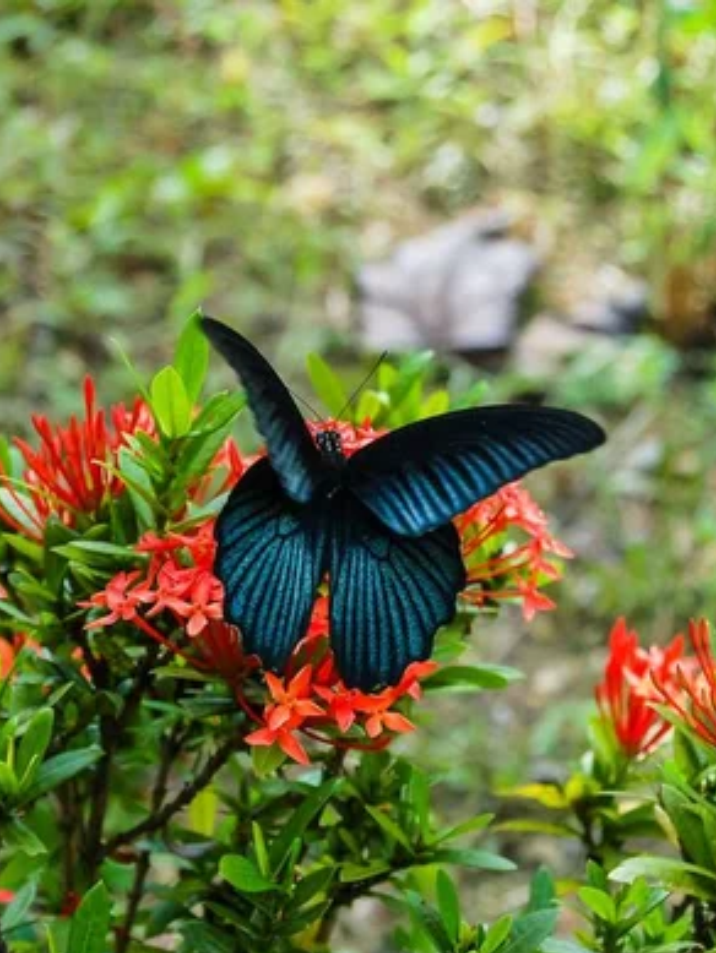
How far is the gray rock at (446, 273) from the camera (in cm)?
237.2
